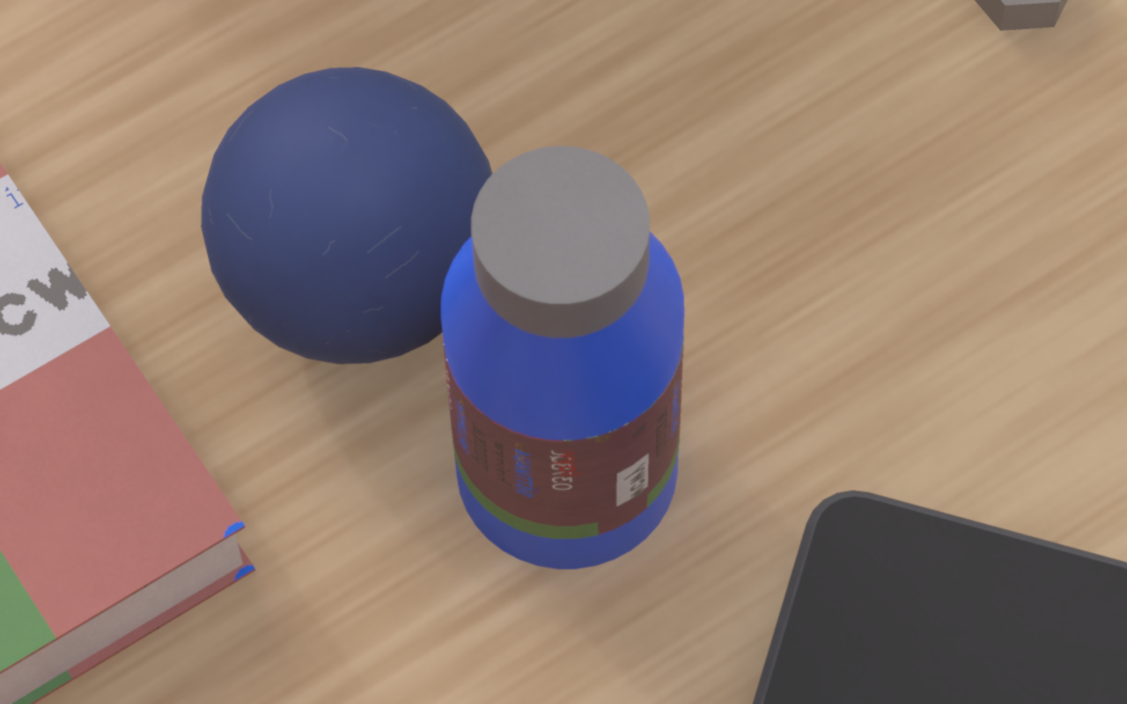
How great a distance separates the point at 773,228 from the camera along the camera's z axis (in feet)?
2.32

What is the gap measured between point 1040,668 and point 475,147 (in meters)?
0.14

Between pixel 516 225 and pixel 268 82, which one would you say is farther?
pixel 268 82

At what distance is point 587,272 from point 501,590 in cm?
10.3

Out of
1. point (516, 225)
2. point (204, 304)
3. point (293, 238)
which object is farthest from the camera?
point (204, 304)

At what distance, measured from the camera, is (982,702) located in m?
0.66

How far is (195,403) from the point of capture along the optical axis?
69.2 cm

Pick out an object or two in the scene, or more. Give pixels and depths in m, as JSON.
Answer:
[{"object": "ball", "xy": [342, 213], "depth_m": 0.649}]

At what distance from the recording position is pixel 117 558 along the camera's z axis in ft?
2.15

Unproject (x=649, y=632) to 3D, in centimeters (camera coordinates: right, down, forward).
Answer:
(1.6, 5.3, 67.0)

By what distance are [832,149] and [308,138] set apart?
0.12 m

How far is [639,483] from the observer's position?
65.2cm

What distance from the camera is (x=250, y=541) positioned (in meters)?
0.68

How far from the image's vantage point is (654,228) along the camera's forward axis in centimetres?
70.8

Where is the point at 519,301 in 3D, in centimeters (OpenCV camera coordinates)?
(-0.7, -0.8, 59.1)

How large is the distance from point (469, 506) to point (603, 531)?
29 mm

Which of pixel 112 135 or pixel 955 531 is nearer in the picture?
pixel 955 531

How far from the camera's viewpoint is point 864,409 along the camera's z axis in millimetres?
690
